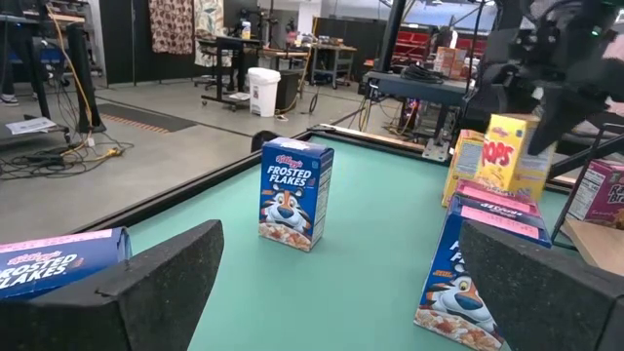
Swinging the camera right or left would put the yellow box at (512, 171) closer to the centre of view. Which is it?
Right
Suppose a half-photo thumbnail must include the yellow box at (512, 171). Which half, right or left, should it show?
Right
